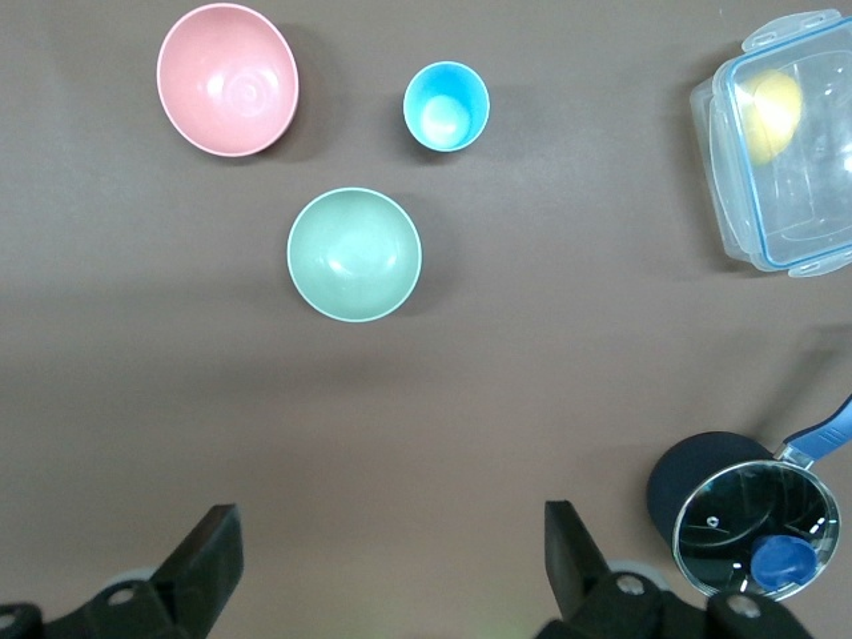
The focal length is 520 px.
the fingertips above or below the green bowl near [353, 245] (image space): Below.
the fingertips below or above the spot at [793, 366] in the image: Below.
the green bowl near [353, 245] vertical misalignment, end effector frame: Up: 9.5 cm.
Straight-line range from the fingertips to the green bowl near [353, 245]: 42.2 cm.
